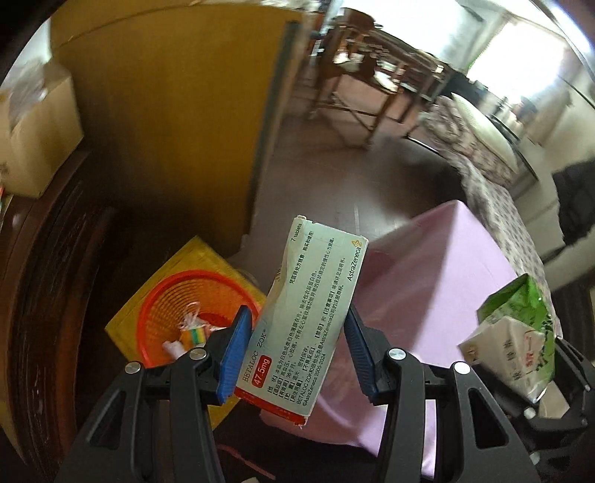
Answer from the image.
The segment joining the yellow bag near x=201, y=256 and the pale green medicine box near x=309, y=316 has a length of 508 mm.
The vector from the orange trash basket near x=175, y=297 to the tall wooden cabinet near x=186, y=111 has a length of 342 mm.
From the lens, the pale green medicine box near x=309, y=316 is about 112 mm away.
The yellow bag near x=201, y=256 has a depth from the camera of 551 mm.
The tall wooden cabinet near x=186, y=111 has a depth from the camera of 321 mm.
